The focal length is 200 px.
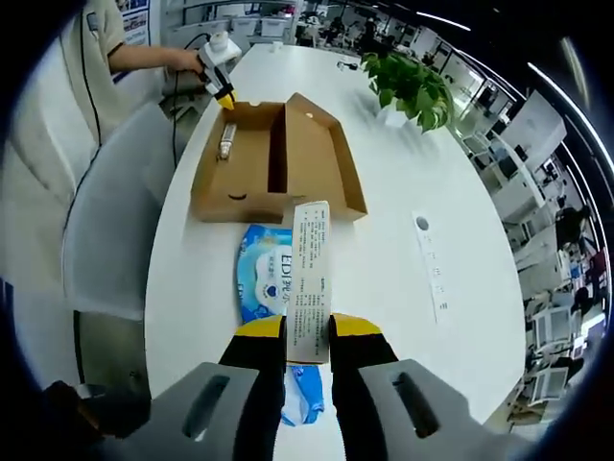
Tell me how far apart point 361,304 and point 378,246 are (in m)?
0.127

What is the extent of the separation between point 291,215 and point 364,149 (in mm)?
321

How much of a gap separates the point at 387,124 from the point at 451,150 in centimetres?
38.3

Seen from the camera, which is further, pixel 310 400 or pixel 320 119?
pixel 320 119

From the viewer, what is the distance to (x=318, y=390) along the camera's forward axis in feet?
0.691

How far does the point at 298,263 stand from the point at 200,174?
279mm

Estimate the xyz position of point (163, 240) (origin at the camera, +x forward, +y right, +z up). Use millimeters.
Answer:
(308, -270, -25)

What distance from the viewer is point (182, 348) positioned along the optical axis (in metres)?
0.235

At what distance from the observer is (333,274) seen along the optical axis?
0.348 metres

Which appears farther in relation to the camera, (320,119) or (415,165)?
(415,165)

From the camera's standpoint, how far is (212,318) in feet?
0.891

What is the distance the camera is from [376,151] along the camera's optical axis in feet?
1.802

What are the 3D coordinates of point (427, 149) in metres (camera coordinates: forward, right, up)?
(0.651, 0.467, 0.305)

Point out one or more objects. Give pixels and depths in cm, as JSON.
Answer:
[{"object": "shoe box", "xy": [265, 159], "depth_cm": 43.9}, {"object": "table", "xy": [421, 289], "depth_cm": 36.6}, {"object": "blue soft pack", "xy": [265, 273], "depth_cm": 28.3}, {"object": "long white carton", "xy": [310, 279], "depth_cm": 12.5}, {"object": "tube", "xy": [227, 142], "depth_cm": 40.9}, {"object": "plant", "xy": [408, 81], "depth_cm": 45.4}]

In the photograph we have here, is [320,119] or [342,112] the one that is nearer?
[320,119]

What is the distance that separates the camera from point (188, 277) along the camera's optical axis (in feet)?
0.959

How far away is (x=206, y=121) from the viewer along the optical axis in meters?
0.481

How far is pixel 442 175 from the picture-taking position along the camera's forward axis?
58.8 centimetres
